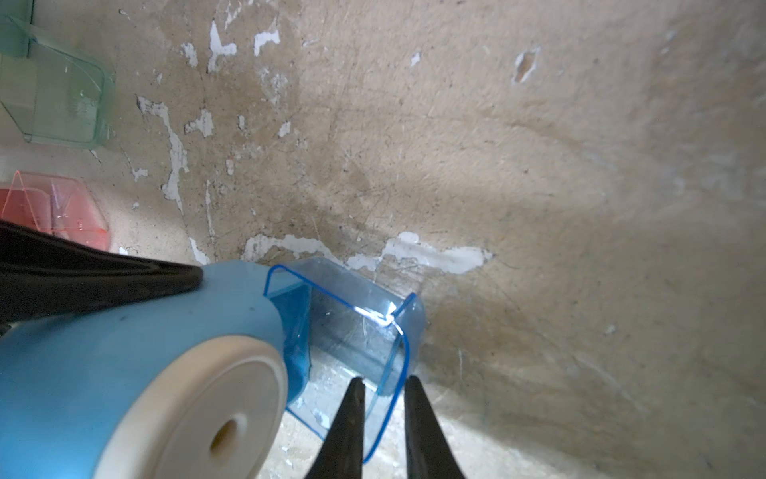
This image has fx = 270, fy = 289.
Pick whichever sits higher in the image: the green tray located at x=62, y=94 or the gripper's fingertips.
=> the green tray located at x=62, y=94
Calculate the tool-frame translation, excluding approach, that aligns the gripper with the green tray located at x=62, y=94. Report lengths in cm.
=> left 22.2 cm, up 8.8 cm
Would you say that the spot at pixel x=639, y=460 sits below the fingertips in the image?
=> yes
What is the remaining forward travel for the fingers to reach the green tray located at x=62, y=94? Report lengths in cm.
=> approx. 14.3 cm
